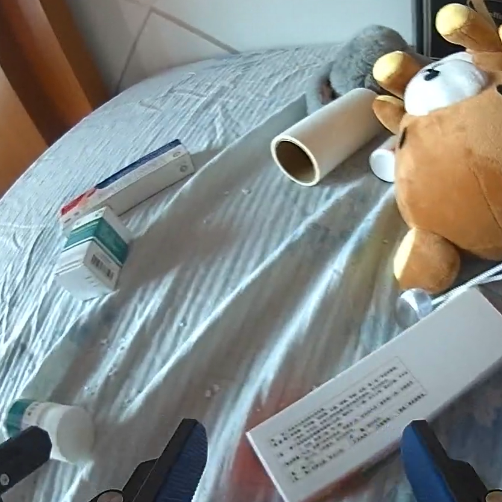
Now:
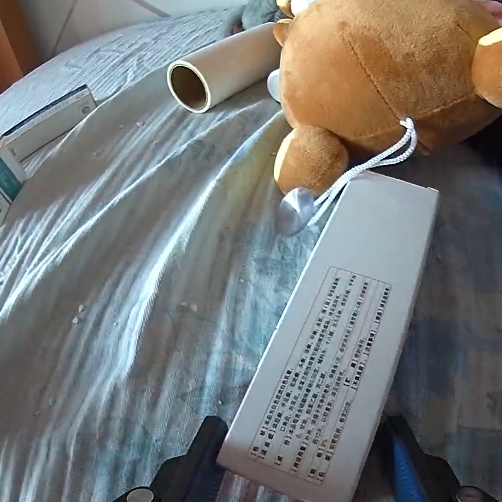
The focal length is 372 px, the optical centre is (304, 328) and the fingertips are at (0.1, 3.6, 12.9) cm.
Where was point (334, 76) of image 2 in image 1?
[457, 199]
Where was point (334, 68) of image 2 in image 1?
[458, 192]
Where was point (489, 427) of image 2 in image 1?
out of view
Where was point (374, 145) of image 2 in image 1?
[482, 253]
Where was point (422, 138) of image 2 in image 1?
out of view
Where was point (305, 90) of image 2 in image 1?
[428, 204]
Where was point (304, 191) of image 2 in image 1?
[421, 291]
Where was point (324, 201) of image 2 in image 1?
[439, 304]
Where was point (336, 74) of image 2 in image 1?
[459, 198]
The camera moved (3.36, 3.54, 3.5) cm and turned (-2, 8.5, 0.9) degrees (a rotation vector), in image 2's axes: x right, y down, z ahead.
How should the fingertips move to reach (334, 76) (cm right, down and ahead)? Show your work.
Match in image 1: (457, 199)
Lens distortion: too large to triangulate
Depth by eye ≈ 12.3 cm
Right of the camera ≈ 1.2 cm
Down from the camera ≈ -10.0 cm
From the fingertips = (right, down, depth) - fingertips = (1.2, -10.0, 12.3) - (0.1, 3.6, 12.9) = (1.1, -13.6, -0.6) cm
Between the fingers? no
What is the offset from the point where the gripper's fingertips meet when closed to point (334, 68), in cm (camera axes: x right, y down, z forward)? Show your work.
Match in image 1: (458, 192)
Lens distortion: too large to triangulate
Depth by eye ≈ 12.1 cm
Right of the camera ≈ 1.2 cm
Down from the camera ≈ -10.3 cm
From the fingertips = (right, down, depth) - fingertips = (1.2, -10.3, 12.1) - (0.1, 3.6, 12.9) = (1.1, -13.9, -0.8) cm
Between the fingers? no
